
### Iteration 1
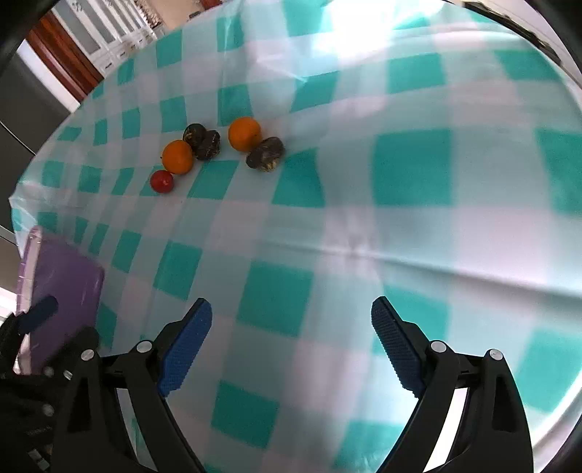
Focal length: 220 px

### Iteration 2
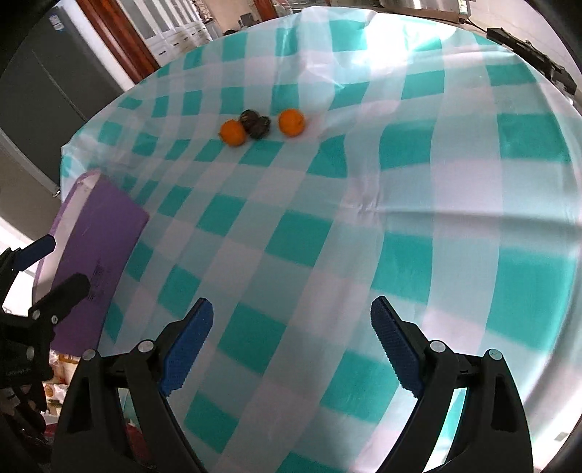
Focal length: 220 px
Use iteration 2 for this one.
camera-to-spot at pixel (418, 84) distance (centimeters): 18
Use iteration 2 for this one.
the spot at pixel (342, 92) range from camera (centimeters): 27
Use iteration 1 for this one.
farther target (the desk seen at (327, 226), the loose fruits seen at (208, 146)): loose fruits
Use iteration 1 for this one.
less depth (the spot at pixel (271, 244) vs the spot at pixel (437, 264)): spot at pixel (437, 264)
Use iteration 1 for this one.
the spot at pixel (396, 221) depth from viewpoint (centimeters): 13
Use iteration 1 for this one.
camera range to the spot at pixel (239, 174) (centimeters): 24
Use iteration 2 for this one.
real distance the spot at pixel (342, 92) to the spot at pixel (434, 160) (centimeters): 21
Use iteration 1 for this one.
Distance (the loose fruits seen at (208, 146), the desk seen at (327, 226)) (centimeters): 18
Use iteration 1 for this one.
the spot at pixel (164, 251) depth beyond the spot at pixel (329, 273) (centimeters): 5
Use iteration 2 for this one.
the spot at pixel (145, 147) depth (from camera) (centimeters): 41
